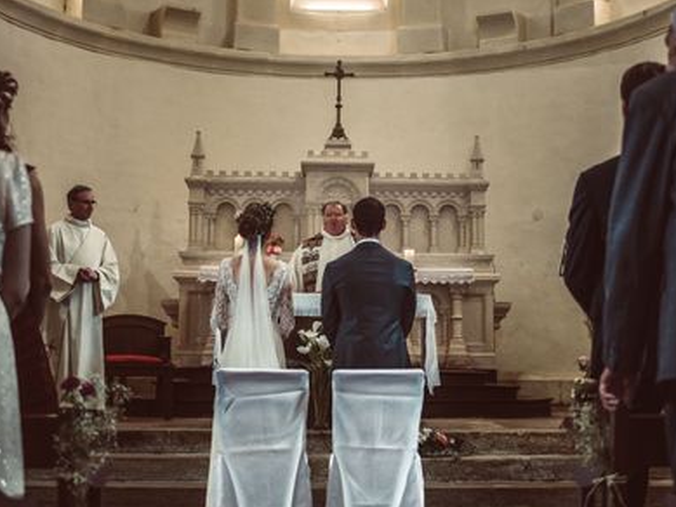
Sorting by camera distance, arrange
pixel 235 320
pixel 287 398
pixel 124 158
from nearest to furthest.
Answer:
pixel 287 398 < pixel 235 320 < pixel 124 158

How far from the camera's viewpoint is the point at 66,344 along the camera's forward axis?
8399 mm

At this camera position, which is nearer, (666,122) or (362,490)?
(666,122)

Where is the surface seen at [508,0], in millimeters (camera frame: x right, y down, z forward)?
(2147, -3188, 14302)

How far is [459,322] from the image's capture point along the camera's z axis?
1067 cm

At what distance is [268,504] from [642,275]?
121 inches

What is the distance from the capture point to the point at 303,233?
37.3 feet

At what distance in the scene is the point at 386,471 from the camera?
215 inches

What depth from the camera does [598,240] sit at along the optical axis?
3.68 meters

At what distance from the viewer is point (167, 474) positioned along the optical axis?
7.48 m

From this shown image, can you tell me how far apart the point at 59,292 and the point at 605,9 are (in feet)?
26.6

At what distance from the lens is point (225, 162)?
13.9 metres

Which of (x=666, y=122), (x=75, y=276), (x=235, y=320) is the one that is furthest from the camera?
(x=75, y=276)

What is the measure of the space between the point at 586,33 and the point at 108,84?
18.5 feet

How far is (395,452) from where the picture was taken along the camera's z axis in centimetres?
546

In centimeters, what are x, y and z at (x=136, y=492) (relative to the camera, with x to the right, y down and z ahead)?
(-122, 144, 707)

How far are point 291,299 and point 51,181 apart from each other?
6.51 meters

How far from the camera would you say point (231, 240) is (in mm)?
11542

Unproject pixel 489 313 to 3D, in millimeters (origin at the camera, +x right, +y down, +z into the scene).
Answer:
(1440, 570, 10919)

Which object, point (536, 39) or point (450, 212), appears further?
point (536, 39)

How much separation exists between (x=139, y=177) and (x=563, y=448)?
7.04m

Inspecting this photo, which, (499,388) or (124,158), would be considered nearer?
(499,388)

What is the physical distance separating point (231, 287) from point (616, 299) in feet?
14.0
